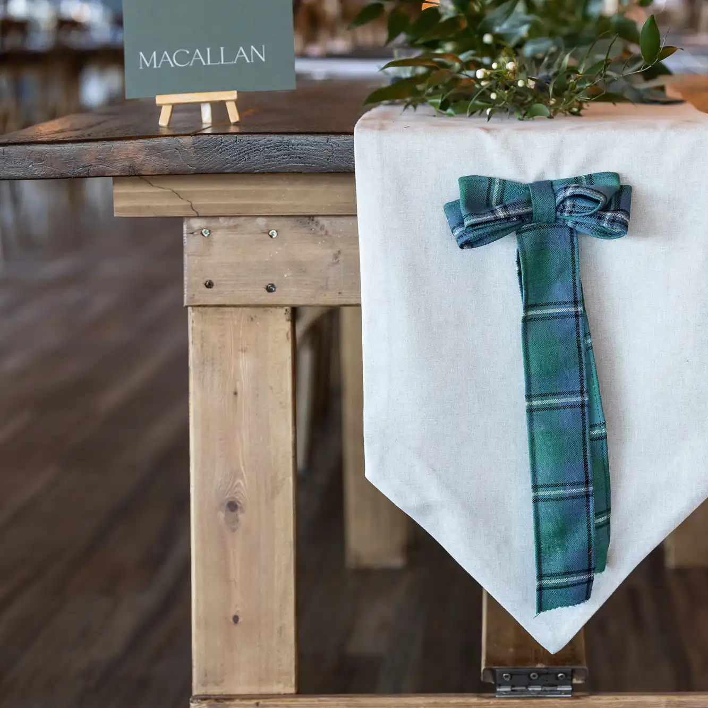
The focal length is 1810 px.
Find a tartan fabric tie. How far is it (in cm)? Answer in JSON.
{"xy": [555, 360], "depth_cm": 161.2}
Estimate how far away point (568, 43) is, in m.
1.819
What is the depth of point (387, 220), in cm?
159.9
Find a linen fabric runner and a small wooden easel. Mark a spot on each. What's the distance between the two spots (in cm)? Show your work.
Linen fabric runner: pixel (481, 334), depth ≈ 163.3 cm
Small wooden easel: pixel (201, 101), depth ≈ 173.8 cm
Gap in the image plane ≈ 35.4 cm
Depth gap = 173.8 - 163.3 = 10.5 cm
Distance = √(gap in the image plane² + depth gap²) = √(35.4² + 10.5²) = 36.9 cm
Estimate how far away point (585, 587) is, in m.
1.669
